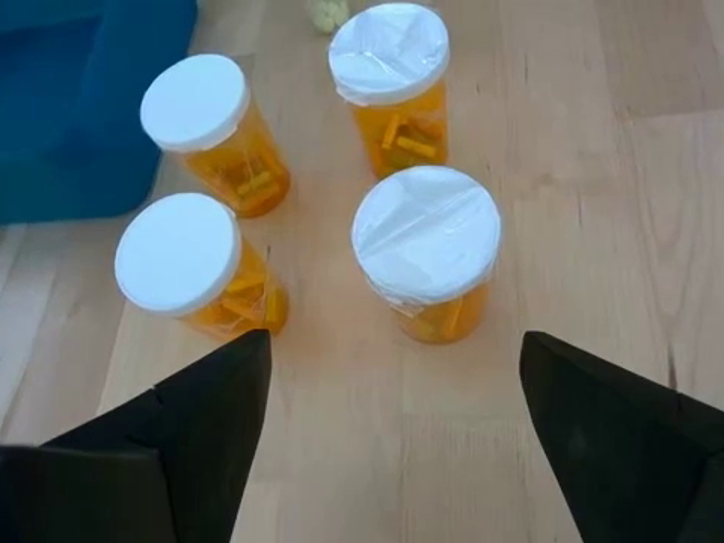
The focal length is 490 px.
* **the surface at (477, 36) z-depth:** 10.7 inches.
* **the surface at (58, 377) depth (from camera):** 9.1 inches.
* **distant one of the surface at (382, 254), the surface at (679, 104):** The surface at (679, 104).
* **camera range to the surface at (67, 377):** 9.1 inches.
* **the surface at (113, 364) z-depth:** 9.0 inches.
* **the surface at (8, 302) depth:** 10.1 inches.
